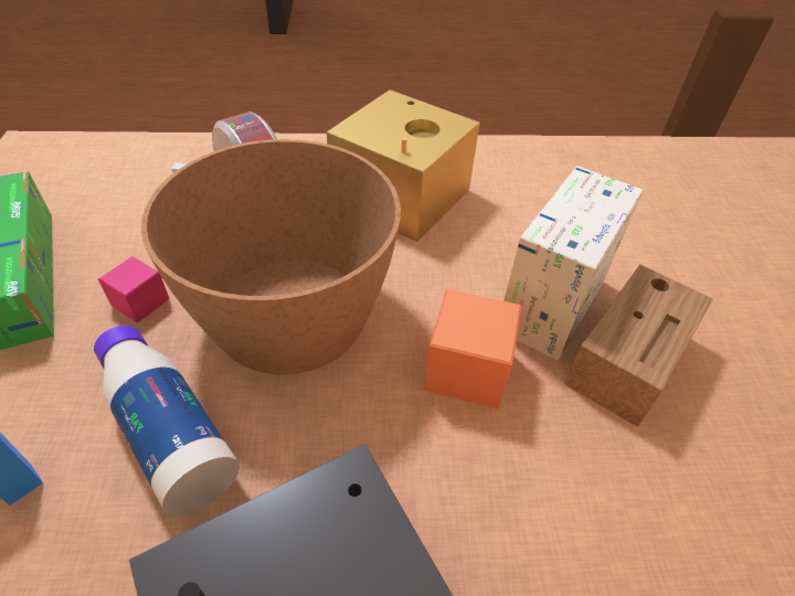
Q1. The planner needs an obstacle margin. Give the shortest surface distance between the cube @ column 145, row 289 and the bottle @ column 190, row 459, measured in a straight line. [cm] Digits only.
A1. 3.1

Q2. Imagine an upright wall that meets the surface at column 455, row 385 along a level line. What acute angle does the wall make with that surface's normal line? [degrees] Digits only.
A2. 90

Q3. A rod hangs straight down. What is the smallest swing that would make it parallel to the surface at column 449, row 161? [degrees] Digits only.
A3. 0

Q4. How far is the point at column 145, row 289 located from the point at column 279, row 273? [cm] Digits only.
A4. 10.0

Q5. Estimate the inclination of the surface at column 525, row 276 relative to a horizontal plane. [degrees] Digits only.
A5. 90

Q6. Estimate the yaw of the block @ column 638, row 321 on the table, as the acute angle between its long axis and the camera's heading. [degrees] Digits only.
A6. 36

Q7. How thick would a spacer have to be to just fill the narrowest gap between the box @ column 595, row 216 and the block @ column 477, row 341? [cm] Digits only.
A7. 1.2

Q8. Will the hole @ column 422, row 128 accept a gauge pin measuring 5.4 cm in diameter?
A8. no

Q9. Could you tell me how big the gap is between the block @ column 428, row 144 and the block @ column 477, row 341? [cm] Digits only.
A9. 10.5

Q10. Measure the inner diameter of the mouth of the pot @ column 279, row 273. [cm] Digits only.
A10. 15.3

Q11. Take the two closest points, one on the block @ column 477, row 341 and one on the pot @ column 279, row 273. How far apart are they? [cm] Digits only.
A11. 4.1

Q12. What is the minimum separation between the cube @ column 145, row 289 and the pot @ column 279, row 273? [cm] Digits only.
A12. 2.9

